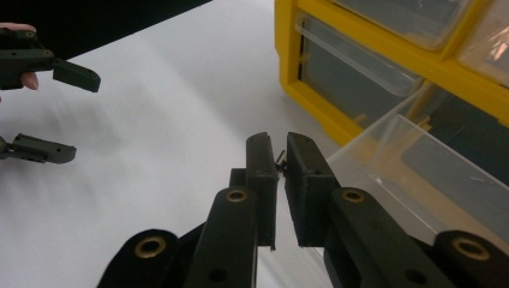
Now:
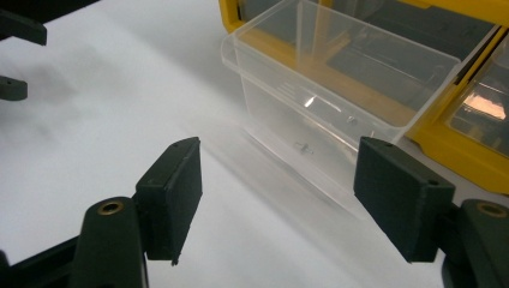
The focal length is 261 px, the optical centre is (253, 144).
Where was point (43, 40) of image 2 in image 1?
[96, 88]
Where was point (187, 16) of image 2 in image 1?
[239, 57]
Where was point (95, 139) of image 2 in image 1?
[140, 206]
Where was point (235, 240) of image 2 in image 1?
out of view
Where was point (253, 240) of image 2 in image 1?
out of view
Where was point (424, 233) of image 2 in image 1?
on the gripper
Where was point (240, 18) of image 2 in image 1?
[300, 78]
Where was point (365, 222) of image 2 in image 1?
out of view
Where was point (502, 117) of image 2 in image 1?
out of view
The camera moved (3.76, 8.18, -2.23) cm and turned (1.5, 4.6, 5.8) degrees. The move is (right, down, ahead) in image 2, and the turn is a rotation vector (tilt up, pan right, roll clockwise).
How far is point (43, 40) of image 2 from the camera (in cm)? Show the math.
Same point in image 1: (96, 88)
Lens distortion: small
Without the rotation = (96, 88) rotated by (-1.5, -4.6, -5.8) degrees = (62, 110)
Disparity in y = 110 - 40 = 70 px
Pixels from centre = 110 - 144 = -34 px
Depth = (focal length * move down - pixels from centre * move ahead) / disparity = (261 * 8.18 - (-34) * (-2.23)) / 70 = (2134.98 - 75.82) / 70 = 2059.16 / 70 = 29.4 cm
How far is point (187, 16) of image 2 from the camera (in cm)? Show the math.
Same point in image 1: (239, 57)
Lens distortion: small
Without the rotation = (239, 57) rotated by (-1.5, -4.6, -5.8) degrees = (210, 67)
Disparity in y = 67 - 16 = 51 px
Pixels from centre = 67 - 144 = -77 px
Depth = (focal length * move down - pixels from centre * move ahead) / disparity = (261 * 8.18 - (-77) * (-2.23)) / 51 = (2134.98 - 171.71) / 51 = 1963.27 / 51 = 38.5 cm
